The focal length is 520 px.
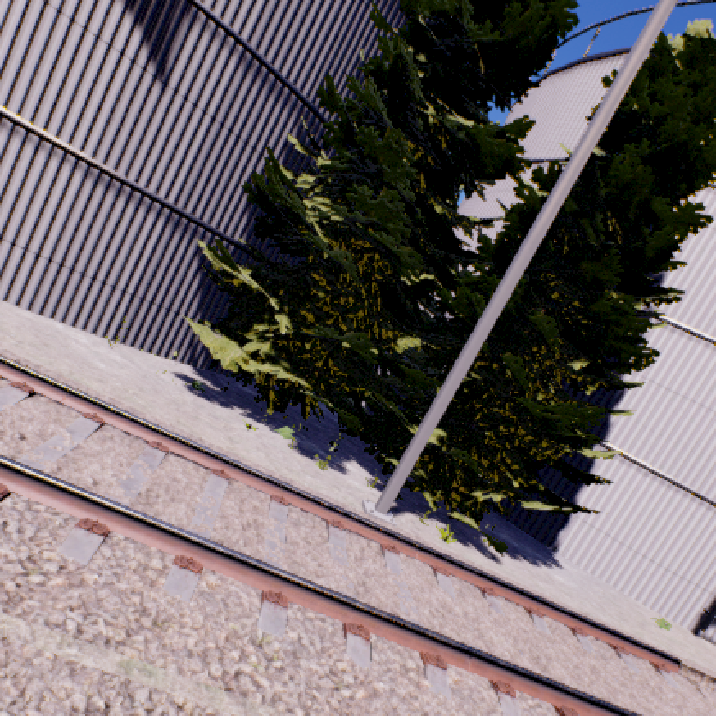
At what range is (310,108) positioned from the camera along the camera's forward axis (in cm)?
1121

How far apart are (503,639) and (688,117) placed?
383 inches

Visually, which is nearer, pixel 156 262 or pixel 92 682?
pixel 92 682

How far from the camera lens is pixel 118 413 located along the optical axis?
5986mm

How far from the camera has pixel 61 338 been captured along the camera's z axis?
884cm

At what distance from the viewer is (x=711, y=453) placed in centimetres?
1142

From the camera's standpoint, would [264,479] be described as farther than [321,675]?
Yes

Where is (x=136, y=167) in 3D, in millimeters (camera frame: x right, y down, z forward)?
(-3889, -3268, 9643)

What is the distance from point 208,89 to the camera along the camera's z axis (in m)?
9.87

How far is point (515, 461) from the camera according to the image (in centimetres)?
1015

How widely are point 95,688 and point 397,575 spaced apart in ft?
12.6

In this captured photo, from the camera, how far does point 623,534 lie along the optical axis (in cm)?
1169

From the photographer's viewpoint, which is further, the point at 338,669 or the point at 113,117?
the point at 113,117

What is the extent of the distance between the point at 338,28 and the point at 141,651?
37.2 feet

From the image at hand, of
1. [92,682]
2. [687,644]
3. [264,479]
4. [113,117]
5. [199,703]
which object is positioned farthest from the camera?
[687,644]

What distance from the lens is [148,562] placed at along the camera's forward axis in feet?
12.9

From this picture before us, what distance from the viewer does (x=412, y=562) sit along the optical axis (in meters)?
6.57

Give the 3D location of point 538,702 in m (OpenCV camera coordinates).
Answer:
(1.74, 3.34, 4.73)

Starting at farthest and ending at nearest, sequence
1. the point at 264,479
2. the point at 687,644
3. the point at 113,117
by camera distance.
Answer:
the point at 687,644 → the point at 113,117 → the point at 264,479

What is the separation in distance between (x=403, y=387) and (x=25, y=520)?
9.39 metres

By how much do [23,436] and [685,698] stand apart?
8.87 metres

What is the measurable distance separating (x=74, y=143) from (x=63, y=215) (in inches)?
46.2

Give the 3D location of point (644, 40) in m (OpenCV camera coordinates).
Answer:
(3.94, -4.31, 7.72)
